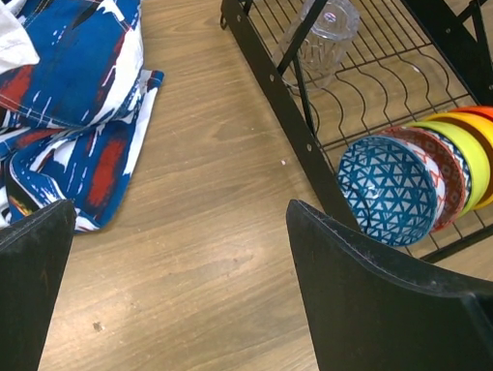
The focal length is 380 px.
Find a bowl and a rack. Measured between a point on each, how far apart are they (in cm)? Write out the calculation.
Bowl: pixel (388, 187), depth ≈ 40.3 cm
Rack: pixel (416, 63), depth ≈ 52.6 cm
Gap across the image ≈ 19.5 cm
Depth gap = 52.6 - 40.3 = 12.3 cm
Distance = √(gap across the image² + depth gap²) = √(19.5² + 12.3²) = 23.1 cm
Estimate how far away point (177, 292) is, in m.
0.399
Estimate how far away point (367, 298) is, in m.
0.082
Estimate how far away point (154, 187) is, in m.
0.440
